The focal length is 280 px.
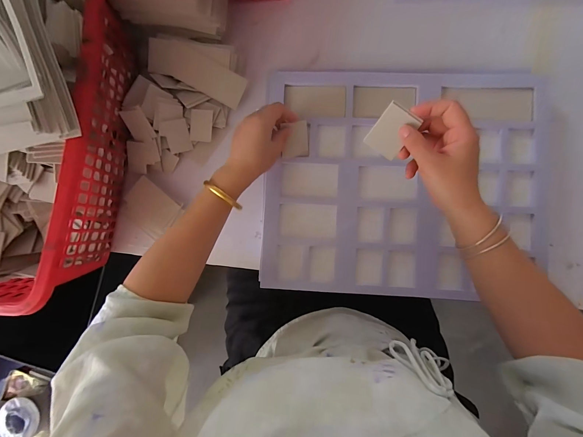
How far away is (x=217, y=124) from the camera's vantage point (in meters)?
0.498

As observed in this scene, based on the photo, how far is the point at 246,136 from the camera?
1.237 feet

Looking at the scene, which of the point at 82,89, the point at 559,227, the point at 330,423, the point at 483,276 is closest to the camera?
the point at 330,423

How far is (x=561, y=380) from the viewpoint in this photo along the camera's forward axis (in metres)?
0.253

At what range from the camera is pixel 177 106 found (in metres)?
0.483

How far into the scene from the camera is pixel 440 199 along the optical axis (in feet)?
1.019

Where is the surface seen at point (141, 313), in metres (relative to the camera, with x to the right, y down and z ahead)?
(-0.157, 0.100, 0.297)

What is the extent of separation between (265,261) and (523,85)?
48.9cm

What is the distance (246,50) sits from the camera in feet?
1.645

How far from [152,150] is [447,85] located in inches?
19.53

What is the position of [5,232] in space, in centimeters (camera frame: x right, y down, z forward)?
(-42.5, 2.1, 42.1)

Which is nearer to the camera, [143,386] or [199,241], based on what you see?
[143,386]

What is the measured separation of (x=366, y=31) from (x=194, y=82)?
0.310 metres

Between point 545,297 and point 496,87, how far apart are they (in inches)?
13.09

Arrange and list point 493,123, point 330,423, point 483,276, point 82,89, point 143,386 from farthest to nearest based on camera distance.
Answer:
1. point 493,123
2. point 82,89
3. point 483,276
4. point 143,386
5. point 330,423

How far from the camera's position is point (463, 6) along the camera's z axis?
47.4cm

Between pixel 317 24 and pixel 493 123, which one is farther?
pixel 317 24

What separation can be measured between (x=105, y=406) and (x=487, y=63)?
65.6cm

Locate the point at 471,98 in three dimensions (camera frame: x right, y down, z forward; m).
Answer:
(0.283, -0.189, 0.444)

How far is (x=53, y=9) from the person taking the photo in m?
0.341

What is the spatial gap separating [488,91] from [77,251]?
667 millimetres

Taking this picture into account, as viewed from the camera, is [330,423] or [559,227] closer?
[330,423]

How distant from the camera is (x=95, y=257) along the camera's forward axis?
0.459 metres
